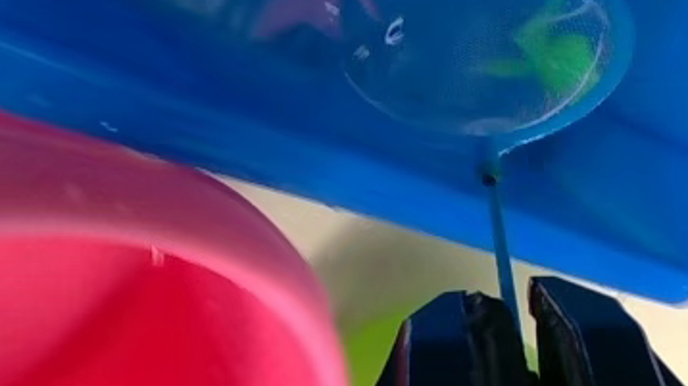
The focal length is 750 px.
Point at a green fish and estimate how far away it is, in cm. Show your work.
Position in the image: (560, 60)
Edges: (521, 27), (591, 90)
Size in the image = sqrt((591 - 521)^2 + (90 - 27)^2) = 94 px
True size ≈ 2.3 cm
Distance = focal length * true size / size in the image = 750 * 2.3 / 94 = 18.4 cm
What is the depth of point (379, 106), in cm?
16.9
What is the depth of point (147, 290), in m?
0.18
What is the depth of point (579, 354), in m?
0.07
